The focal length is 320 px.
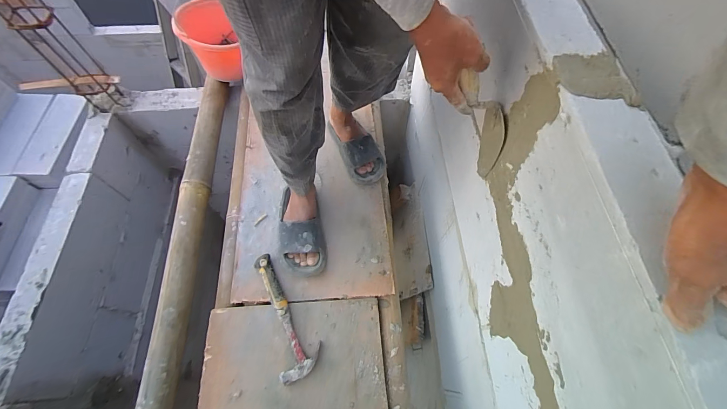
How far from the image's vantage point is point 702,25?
0.40 metres

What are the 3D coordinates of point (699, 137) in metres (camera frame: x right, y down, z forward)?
(0.224, -0.044, 0.215)

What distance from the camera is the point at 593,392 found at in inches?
12.79

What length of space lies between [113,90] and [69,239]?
0.51 metres

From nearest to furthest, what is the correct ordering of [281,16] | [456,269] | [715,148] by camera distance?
[715,148], [281,16], [456,269]

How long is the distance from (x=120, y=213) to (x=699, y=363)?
4.647 feet

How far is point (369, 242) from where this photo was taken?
2.727 ft

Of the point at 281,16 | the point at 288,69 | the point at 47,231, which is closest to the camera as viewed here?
the point at 281,16

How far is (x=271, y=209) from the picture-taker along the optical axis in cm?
86.4

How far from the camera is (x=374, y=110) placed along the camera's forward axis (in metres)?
1.05

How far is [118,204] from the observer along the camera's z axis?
1.12 m

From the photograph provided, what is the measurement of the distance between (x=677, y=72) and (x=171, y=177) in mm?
1622

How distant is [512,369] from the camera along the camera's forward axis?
1.630ft

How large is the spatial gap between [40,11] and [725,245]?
130.7 cm

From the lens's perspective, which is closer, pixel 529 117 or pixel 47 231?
pixel 529 117

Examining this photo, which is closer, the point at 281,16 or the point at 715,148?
the point at 715,148

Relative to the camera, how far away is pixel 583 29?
40.5 centimetres

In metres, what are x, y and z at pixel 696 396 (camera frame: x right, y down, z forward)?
(0.232, 0.134, 0.225)

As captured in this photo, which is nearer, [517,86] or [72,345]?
[517,86]

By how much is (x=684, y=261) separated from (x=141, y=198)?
148.9 centimetres

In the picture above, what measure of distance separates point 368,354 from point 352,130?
569 millimetres

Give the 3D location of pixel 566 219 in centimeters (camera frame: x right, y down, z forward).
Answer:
(22.4, 1.7, 35.7)

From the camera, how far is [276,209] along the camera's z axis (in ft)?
2.83
